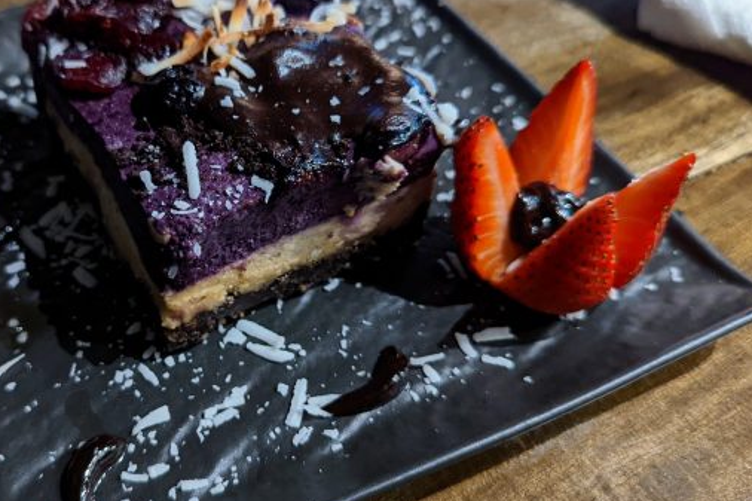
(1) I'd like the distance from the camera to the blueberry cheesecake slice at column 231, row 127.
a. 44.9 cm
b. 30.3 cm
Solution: b. 30.3 cm
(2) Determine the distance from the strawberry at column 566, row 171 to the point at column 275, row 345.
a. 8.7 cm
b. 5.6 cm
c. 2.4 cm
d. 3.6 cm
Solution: a. 8.7 cm
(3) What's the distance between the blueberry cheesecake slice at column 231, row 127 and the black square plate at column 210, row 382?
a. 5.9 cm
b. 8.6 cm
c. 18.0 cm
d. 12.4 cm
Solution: a. 5.9 cm
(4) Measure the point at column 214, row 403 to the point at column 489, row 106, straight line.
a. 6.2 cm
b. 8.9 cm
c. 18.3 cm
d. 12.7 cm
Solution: d. 12.7 cm
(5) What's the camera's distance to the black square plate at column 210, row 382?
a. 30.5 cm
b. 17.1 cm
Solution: a. 30.5 cm
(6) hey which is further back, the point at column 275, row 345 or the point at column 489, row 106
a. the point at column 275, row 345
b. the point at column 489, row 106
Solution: b. the point at column 489, row 106
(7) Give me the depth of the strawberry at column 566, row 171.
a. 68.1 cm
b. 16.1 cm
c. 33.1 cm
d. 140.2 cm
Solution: c. 33.1 cm
